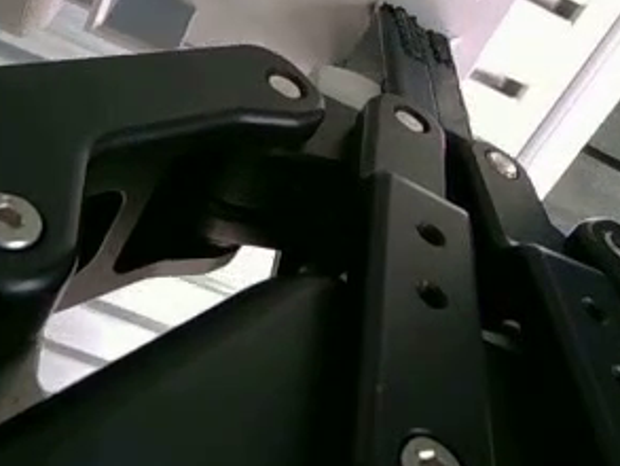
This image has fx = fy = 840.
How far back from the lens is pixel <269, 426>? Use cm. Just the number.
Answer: 7.3
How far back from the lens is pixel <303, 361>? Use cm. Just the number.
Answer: 8.1
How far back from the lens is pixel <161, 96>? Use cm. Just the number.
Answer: 9.9
